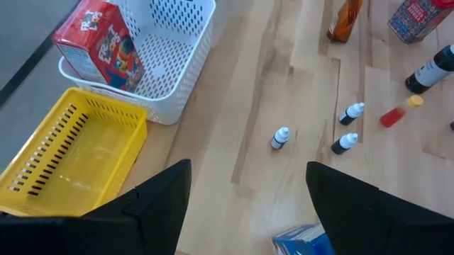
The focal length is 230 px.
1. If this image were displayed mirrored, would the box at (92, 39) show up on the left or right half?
Right.
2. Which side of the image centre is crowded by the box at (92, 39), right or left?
Left.
